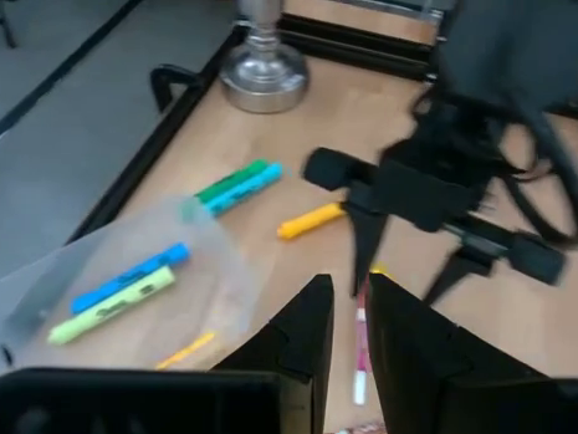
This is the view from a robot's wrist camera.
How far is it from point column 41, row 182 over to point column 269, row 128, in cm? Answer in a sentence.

From point column 41, row 182 to point column 269, row 128 it is 144.5 centimetres.

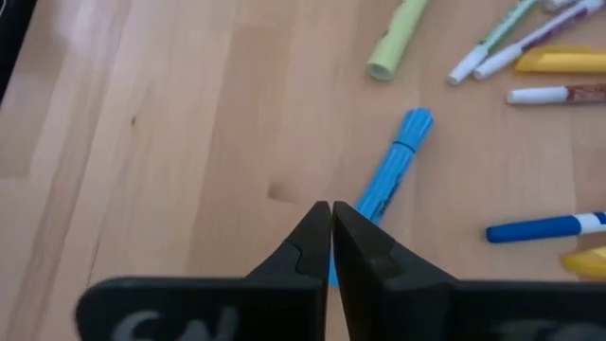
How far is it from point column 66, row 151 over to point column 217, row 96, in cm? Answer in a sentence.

From point column 66, row 151 to point column 217, row 96 it is 12.4 centimetres.

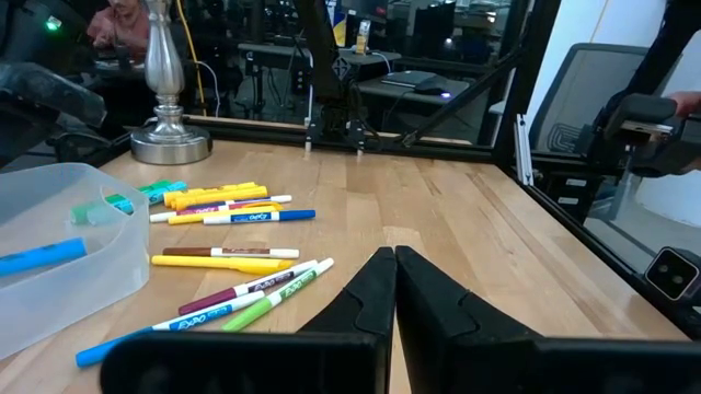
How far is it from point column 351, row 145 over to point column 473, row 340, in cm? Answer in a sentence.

From point column 351, row 145 to point column 473, row 340 it is 70.4 centimetres.

